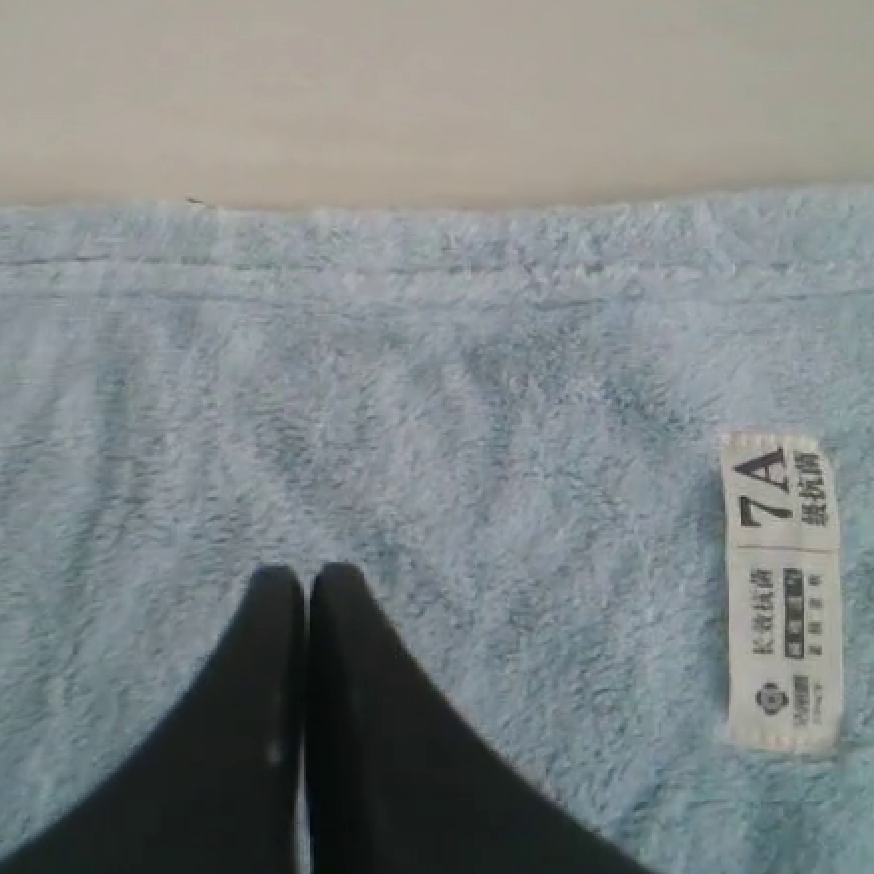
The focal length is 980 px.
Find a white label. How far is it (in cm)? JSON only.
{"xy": [777, 590], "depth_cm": 18.7}
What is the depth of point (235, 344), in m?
0.217
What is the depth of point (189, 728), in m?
0.080
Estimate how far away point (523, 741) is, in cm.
18.9
